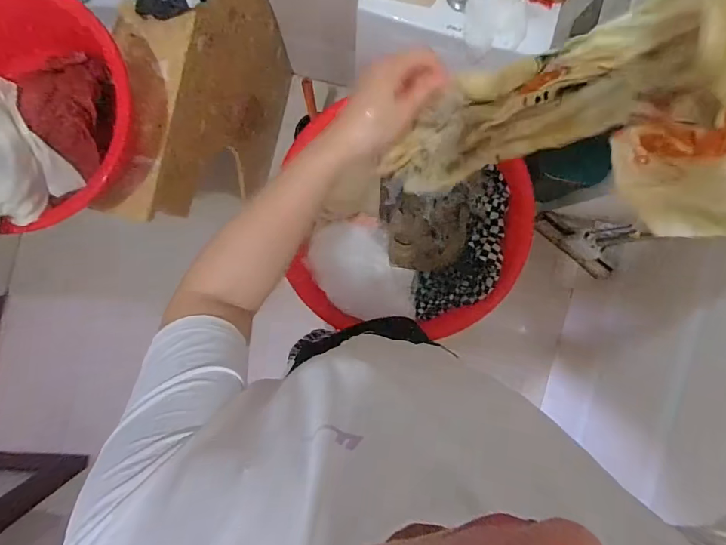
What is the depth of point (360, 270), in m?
0.870
